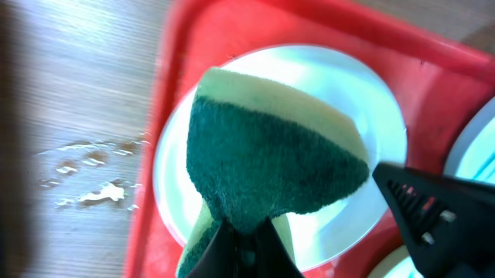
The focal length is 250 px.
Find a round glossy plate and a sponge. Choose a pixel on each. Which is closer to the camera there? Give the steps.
Round glossy plate: at (313, 69), depth: about 17.2 cm
Sponge: at (277, 158), depth: about 7.9 cm
Comparison: 7.9 < 17.2
Answer: sponge
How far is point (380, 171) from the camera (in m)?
0.200
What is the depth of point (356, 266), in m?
0.260
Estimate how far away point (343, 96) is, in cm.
18.2
